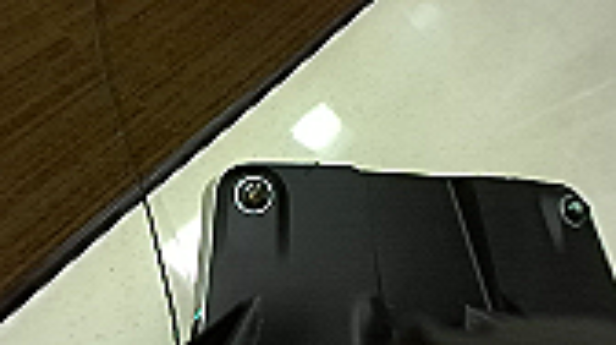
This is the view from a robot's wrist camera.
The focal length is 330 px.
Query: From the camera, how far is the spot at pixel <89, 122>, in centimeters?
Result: 69.2
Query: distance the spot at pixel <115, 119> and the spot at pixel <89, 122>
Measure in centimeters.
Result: 4.9
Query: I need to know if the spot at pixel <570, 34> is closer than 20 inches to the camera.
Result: No
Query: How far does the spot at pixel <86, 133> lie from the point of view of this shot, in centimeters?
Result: 68.4
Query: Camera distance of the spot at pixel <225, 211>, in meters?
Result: 0.454
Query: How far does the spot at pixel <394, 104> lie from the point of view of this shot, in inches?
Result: 35.3
